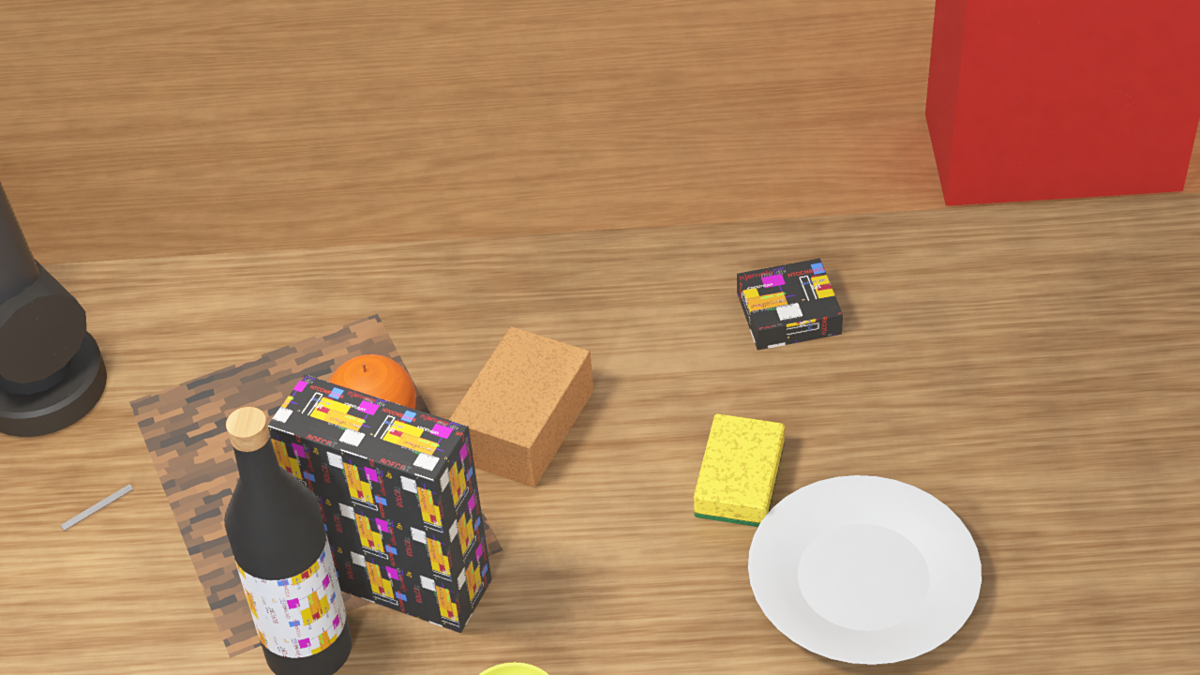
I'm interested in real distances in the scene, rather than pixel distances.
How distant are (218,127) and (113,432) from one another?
1.735m

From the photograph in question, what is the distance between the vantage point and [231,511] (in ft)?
5.168

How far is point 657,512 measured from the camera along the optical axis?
181.2cm

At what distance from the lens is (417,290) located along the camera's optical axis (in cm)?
201.6

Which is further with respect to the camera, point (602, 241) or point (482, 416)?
point (602, 241)

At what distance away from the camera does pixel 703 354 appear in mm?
1938

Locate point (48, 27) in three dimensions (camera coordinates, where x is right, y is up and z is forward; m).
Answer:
(-1.043, 0.586, 3.785)

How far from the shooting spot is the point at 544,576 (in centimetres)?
177.0

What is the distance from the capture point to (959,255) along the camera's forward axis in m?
2.012

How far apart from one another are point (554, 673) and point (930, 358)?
19.49 inches

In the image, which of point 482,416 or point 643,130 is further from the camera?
point 643,130

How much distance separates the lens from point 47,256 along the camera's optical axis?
3.365m

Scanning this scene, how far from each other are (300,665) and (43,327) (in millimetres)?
412

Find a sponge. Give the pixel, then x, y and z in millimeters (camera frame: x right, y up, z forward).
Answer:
(739, 470), at (125, -119, 1801)

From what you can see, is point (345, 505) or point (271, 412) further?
point (271, 412)

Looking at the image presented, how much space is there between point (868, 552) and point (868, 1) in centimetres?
213.1

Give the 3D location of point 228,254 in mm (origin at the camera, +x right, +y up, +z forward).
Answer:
(-383, 86, 2065)

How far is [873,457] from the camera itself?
6.043ft
